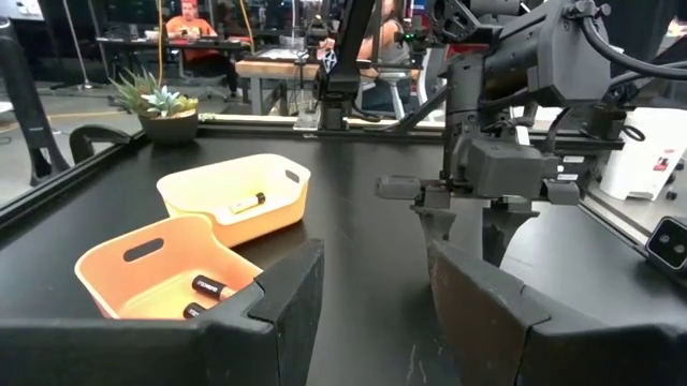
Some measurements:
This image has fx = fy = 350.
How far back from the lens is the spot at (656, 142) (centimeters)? 198.4 cm, roughly.
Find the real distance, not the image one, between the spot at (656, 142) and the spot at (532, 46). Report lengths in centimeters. roughly 241.7 cm
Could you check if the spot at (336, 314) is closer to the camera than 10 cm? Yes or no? No
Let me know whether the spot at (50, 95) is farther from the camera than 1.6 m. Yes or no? Yes
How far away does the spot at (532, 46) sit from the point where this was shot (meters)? Maybe 0.238 m.
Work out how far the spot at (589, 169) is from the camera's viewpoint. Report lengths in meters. 0.711 m from the camera.
